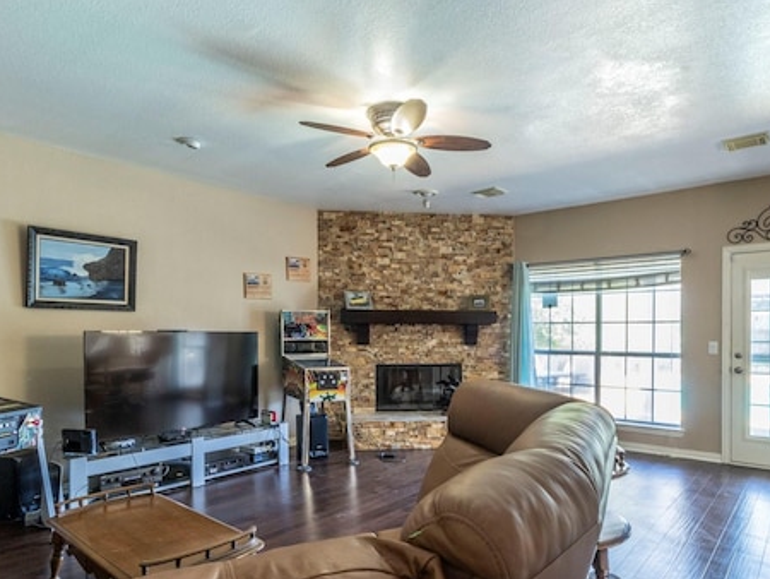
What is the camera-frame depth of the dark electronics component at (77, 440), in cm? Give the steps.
Edges: (61, 441), (97, 441)
Actual size parallel to the image plane ≈ 24.4 cm
Size in pixels = 97 - 61 = 36 px
Focal length ≈ 520 px
Distance from the camera = focal length * actual size / size in pixels = 520 * 24.4 / 36 = 352.4 cm
